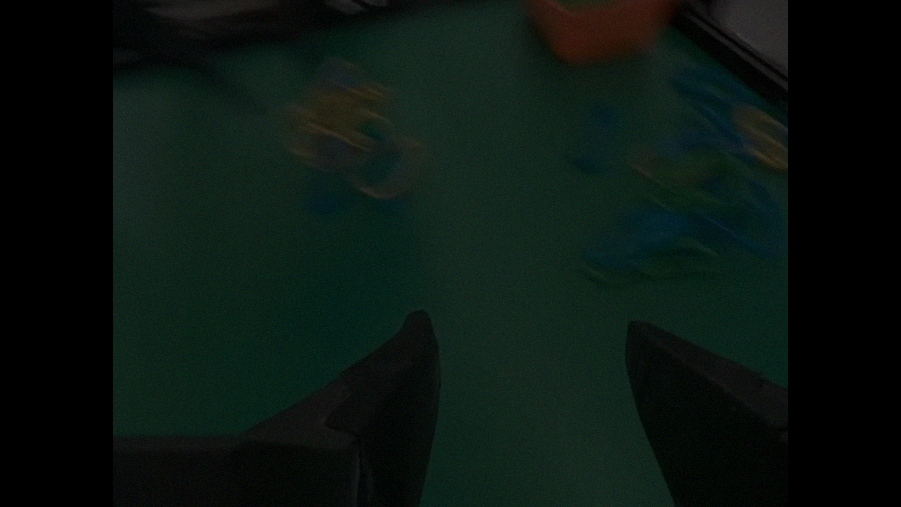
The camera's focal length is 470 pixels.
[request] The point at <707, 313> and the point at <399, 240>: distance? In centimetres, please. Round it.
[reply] 20 cm
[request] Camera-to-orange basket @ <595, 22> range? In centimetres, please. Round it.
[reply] 41 cm
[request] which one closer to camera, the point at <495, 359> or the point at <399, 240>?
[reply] the point at <495, 359>
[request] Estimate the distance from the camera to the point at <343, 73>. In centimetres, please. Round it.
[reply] 48 cm
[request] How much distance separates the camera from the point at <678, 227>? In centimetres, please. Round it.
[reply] 29 cm
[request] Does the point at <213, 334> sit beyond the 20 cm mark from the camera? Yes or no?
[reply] yes
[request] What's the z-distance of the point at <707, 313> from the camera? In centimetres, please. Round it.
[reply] 26 cm
